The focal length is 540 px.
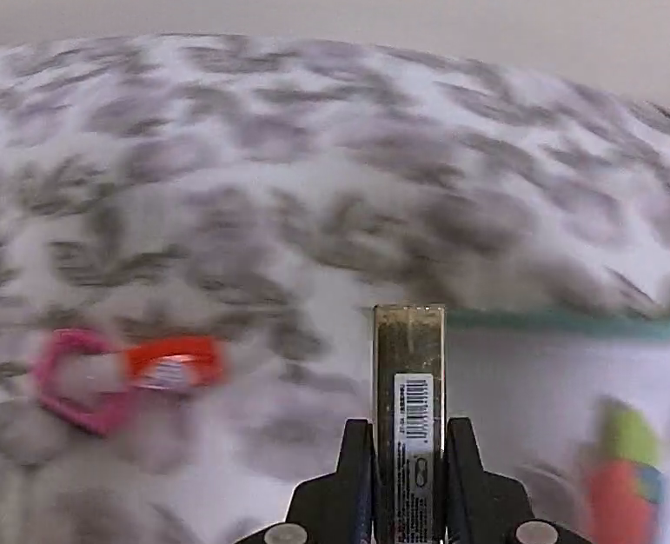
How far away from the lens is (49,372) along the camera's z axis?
26.6cm

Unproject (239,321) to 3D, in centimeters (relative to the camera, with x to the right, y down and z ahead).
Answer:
(-5.3, 2.6, 28.9)

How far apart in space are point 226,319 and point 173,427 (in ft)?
0.216

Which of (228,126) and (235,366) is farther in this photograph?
(228,126)

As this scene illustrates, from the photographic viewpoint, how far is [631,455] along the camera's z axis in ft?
0.737

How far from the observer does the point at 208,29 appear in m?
0.434

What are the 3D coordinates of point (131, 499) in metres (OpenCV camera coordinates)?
(-0.106, 0.112, 0.240)

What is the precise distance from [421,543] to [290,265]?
22.1cm

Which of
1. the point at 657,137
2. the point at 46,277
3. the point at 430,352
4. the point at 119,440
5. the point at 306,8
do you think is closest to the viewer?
the point at 430,352

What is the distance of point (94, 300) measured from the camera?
29.8 cm

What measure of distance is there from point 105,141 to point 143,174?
0.180 feet

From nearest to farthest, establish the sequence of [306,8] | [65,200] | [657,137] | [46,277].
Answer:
[46,277] < [65,200] < [657,137] < [306,8]

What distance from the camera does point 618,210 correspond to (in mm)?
324

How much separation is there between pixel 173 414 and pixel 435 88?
0.955 ft

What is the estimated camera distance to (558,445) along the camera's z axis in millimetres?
245

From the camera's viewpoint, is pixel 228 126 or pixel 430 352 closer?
pixel 430 352

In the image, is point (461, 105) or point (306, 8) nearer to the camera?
point (461, 105)

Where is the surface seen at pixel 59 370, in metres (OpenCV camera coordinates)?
(-0.160, 0.054, 0.275)

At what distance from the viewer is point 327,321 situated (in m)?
0.288

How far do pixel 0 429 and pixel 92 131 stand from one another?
8.90 inches

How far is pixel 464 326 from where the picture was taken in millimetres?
279

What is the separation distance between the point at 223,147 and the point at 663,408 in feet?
1.058

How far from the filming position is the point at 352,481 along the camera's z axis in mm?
92
